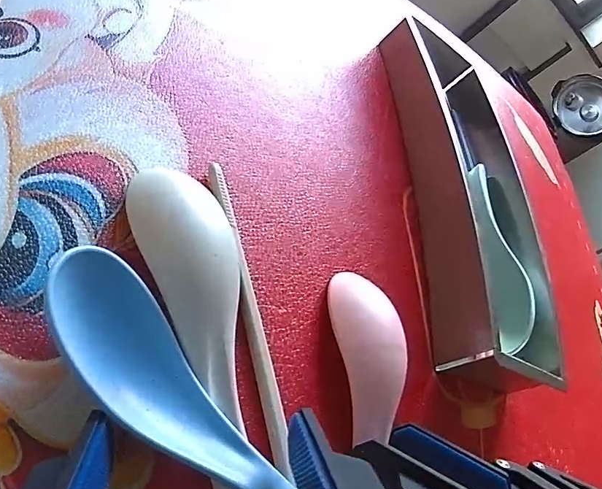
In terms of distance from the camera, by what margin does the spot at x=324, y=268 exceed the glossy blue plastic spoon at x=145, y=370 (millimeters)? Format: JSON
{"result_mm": 78}
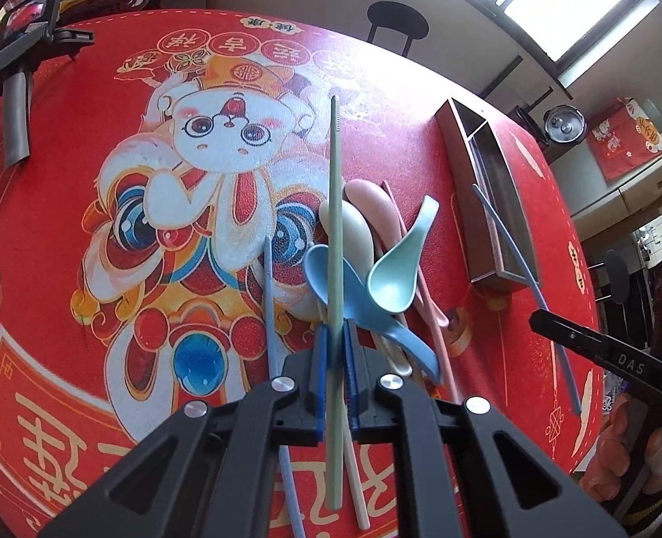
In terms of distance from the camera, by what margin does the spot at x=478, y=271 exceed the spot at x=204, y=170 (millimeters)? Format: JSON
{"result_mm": 54}
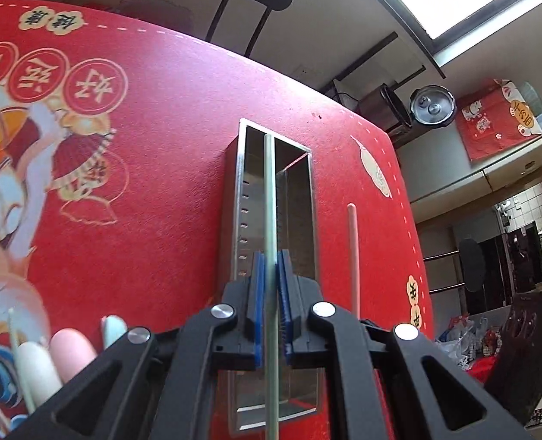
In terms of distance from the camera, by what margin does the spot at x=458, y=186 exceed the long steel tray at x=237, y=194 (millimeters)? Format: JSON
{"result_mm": 1149}
